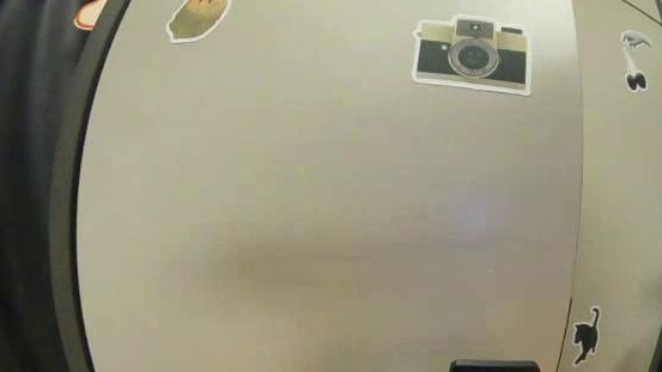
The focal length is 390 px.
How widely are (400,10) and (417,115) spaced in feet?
0.182

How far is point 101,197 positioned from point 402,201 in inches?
5.42

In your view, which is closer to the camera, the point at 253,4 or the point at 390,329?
the point at 390,329

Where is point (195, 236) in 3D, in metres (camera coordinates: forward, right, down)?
(0.147, -0.055, 0.022)

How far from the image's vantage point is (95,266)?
0.155 metres

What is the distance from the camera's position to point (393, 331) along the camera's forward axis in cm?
13.0

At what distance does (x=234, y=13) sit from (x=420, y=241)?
0.461ft

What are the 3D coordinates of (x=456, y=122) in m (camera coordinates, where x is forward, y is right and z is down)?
(0.135, 0.046, -0.028)

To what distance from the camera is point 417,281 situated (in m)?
0.131

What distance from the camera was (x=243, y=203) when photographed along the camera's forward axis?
145mm

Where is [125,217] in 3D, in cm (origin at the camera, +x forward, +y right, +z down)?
(15.5, -9.4, 1.3)

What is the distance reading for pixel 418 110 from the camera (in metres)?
0.138

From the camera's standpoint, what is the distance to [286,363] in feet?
0.445

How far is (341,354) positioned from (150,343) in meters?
0.089

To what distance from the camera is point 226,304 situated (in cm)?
14.2

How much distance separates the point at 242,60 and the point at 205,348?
13.7 centimetres

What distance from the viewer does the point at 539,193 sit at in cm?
12.6

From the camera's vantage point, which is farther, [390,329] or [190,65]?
[190,65]

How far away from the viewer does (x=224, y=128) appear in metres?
0.150

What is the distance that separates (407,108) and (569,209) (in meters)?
0.076
